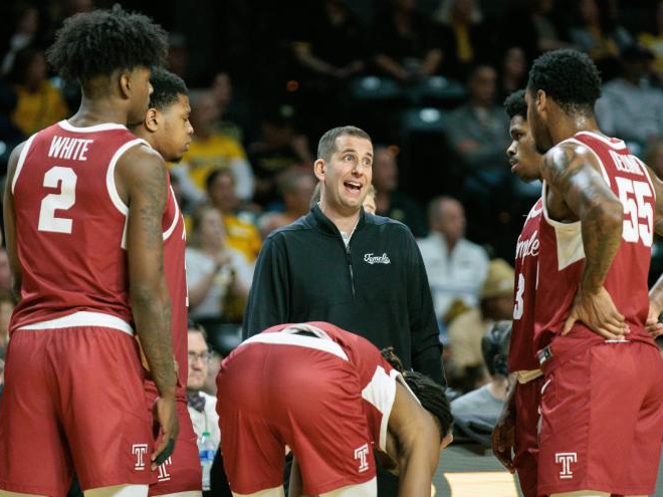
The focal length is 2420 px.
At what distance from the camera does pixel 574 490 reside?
8.28 metres

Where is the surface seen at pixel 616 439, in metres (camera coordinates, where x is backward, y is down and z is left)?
(-8.33, 0.66, -0.98)

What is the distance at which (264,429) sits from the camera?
856 cm

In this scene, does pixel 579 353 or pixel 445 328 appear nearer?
pixel 579 353

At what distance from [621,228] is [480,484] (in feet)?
10.2

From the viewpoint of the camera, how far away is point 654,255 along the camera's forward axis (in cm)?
2063

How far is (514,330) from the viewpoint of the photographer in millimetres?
9553

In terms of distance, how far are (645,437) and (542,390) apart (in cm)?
42

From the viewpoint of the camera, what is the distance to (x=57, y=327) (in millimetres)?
7776

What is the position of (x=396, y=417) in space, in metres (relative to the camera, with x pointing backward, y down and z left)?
(-8.63, 0.60, -0.23)

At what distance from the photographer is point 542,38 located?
2467 cm

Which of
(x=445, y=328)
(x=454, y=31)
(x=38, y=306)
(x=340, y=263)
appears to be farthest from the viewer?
(x=454, y=31)

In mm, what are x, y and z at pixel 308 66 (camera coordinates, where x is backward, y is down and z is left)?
(-23251, -1747, 217)

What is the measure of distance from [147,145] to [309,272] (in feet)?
9.10

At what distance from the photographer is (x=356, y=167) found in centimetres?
1090

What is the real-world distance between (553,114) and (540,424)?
1164 mm

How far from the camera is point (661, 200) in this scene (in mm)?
9293

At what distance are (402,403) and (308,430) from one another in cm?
42

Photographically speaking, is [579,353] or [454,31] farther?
[454,31]

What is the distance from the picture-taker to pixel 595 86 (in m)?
8.94

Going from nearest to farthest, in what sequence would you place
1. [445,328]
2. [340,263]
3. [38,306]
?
1. [38,306]
2. [340,263]
3. [445,328]

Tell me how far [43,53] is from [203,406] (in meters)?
8.55

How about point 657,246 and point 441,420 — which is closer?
point 441,420
